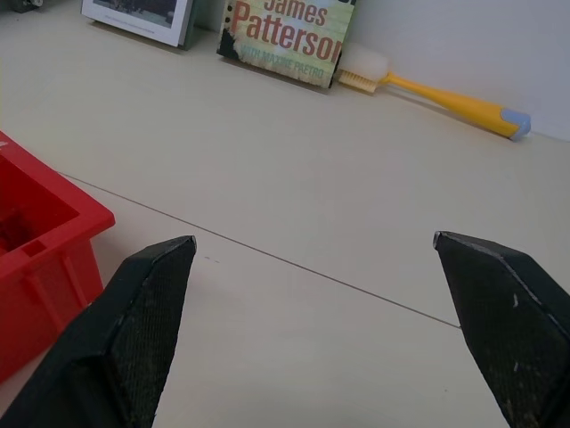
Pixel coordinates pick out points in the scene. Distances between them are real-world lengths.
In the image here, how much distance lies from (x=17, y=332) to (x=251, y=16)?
46.4 centimetres

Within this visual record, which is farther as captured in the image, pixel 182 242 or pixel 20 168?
pixel 20 168

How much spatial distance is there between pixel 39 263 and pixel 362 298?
0.200 meters

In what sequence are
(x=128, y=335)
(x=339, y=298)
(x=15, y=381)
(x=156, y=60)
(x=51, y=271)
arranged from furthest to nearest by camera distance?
(x=156, y=60)
(x=339, y=298)
(x=15, y=381)
(x=51, y=271)
(x=128, y=335)

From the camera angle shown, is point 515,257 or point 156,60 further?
point 156,60

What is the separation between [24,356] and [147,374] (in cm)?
15.6

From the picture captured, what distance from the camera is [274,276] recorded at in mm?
258

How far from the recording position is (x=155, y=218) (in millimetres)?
275

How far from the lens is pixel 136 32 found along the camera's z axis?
0.498m

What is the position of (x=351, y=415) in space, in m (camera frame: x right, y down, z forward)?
(0.036, 0.102, 0.176)

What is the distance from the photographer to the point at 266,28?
48.4 centimetres

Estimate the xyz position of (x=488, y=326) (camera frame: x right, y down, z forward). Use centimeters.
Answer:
(4.6, 2.5, 7.6)

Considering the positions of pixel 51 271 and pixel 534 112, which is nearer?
pixel 51 271

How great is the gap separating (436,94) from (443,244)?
1.672 ft

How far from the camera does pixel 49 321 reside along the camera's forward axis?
0.176m

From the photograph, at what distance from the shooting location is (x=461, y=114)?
53.1cm

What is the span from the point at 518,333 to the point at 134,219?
25.8 cm

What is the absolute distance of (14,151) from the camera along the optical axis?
0.196 meters

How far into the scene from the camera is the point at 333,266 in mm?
275

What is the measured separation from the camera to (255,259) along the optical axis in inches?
10.44

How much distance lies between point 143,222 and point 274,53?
1.119ft

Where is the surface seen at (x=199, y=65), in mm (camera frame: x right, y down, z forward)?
(-117, -212, 501)

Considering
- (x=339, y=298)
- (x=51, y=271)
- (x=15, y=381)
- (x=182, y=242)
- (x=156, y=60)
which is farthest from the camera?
(x=156, y=60)
